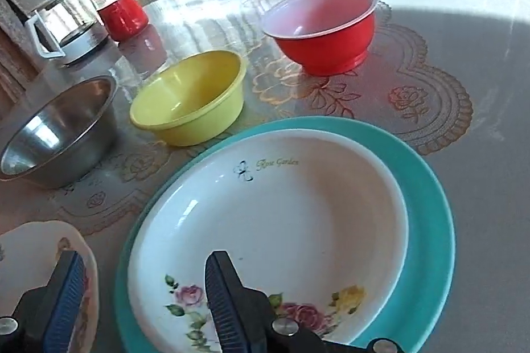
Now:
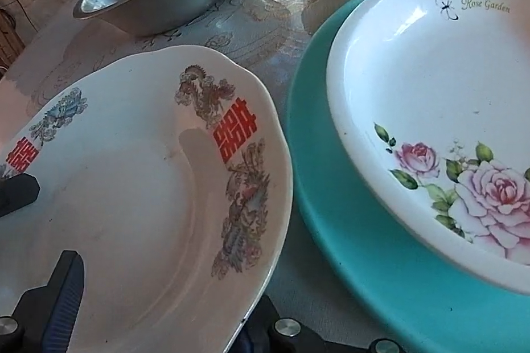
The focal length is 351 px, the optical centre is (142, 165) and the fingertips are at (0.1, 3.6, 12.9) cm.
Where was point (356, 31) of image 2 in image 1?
[161, 209]
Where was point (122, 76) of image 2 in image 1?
[24, 238]
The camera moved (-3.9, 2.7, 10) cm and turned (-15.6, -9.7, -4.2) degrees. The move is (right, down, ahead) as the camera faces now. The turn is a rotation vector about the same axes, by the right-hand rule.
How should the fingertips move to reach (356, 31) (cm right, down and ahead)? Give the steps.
In image 1: (161, 209)
Lens distortion: too large to triangulate
Estimated depth ≈ 11.4 cm
Right of the camera ≈ 8.6 cm
Down from the camera ≈ -5.4 cm
From the fingertips = (right, down, depth) − fingertips = (8.6, -5.4, 11.4) − (0.1, 3.6, 12.9) = (8.5, -9.0, -1.5) cm
If I closed now, would that point be between the fingertips? no
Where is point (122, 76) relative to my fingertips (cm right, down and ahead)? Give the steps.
In image 1: (24, 238)
Lens distortion: too large to triangulate
Estimated depth ≈ 19.9 cm
Right of the camera ≈ -1.2 cm
Down from the camera ≈ -5.2 cm
From the fingertips = (right, down, depth) − fingertips = (-1.2, -5.2, 19.9) − (0.1, 3.6, 12.9) = (-1.3, -8.8, 7.0) cm
If I closed now, would that point be between the fingertips? no
